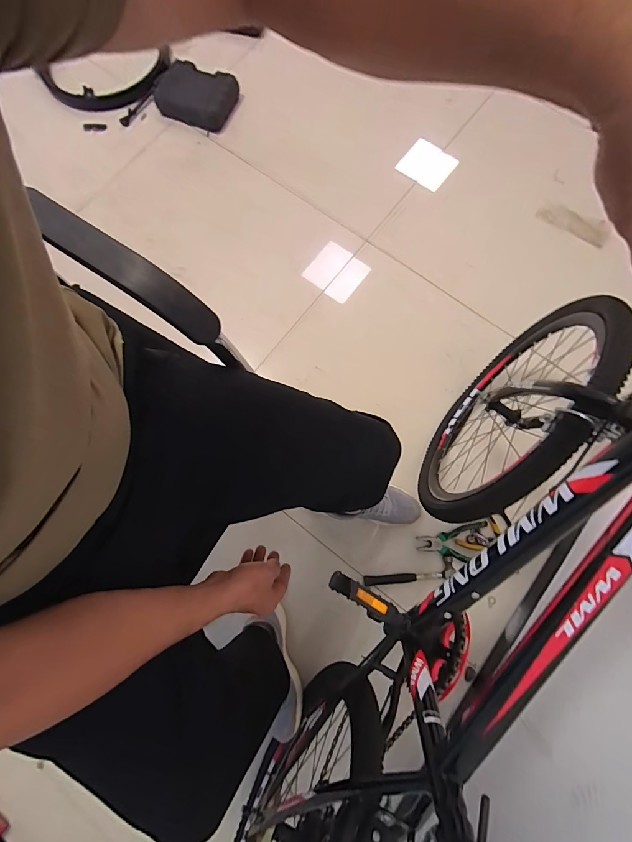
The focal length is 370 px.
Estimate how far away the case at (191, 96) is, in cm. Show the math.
Edges: (157, 82), (236, 107)
Real size ≈ 27.9 cm
Size in the image = √((236 - 157)² + (107 - 82)²) = 83 px
Distance = focal length · real size / size in the image = 370 · 27.9 / 83 = 124.4 cm
